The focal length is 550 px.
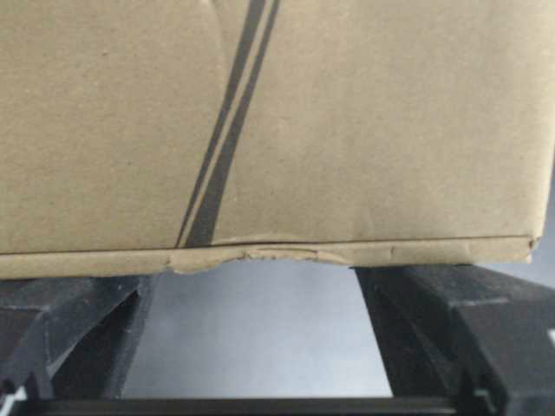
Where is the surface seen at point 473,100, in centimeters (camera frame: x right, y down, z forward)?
(3.5, -1.8, 9.5)

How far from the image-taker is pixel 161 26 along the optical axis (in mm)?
88

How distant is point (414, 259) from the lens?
10.3cm

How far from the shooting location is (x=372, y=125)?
0.095 metres

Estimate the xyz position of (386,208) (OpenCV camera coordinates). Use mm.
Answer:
(22, 1, 100)

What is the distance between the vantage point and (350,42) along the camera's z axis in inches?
3.54

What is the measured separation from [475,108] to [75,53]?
0.221 ft

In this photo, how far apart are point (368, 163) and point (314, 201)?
0.038ft

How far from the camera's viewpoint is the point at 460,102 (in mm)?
94

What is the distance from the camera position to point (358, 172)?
98 millimetres

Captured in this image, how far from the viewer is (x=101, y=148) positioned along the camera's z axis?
94mm

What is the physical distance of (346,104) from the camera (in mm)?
93

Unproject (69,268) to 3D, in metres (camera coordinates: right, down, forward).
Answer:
(-0.036, 0.012, 0.100)

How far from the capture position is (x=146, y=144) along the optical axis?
0.094 meters

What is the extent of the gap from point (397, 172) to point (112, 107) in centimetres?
5.0

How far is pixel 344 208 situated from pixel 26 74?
58 mm
